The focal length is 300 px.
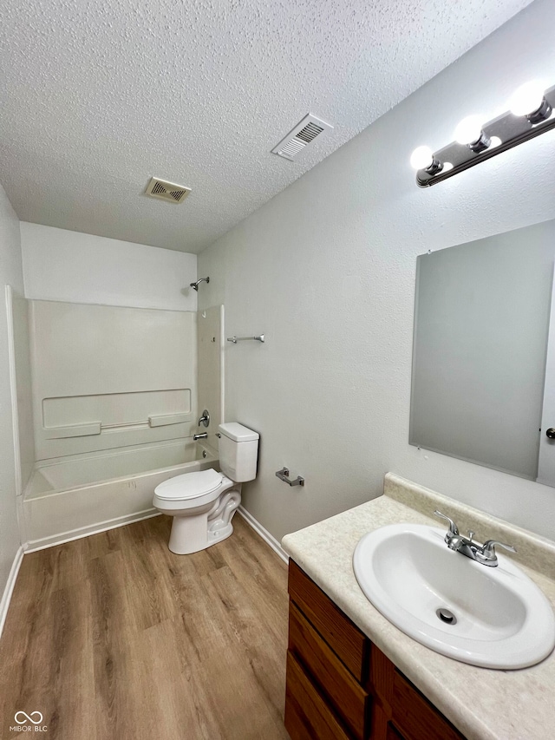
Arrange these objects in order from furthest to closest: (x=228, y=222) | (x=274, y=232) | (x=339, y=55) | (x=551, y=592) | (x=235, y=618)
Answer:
(x=228, y=222) → (x=274, y=232) → (x=235, y=618) → (x=339, y=55) → (x=551, y=592)

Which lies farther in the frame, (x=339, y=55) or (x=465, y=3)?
(x=339, y=55)

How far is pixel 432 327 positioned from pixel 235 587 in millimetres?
1785

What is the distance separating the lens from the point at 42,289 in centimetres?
257

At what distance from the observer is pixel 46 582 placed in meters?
1.82

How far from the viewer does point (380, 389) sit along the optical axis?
1.33m

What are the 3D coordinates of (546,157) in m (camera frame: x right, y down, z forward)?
(0.75, -0.59, 0.85)

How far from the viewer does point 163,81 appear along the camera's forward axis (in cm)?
115

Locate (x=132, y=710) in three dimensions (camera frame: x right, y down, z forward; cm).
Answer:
(-57, 133, 119)

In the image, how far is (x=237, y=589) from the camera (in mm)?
1779

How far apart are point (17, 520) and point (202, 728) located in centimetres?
171

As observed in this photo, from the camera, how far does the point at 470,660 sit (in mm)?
592

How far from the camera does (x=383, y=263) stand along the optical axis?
51.5 inches

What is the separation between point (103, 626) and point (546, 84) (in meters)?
2.74

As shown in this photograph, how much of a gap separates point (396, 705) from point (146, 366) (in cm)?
298

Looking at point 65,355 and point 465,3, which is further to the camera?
point 65,355

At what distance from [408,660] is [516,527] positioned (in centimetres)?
56

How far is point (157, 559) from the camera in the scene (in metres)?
2.02

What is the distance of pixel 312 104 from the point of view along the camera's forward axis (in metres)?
1.24

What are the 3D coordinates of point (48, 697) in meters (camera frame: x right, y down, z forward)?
(-0.92, 1.32, 1.22)

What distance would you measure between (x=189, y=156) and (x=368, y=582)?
197cm

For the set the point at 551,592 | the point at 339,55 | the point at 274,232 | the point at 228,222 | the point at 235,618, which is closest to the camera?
the point at 551,592

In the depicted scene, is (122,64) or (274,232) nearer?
(122,64)
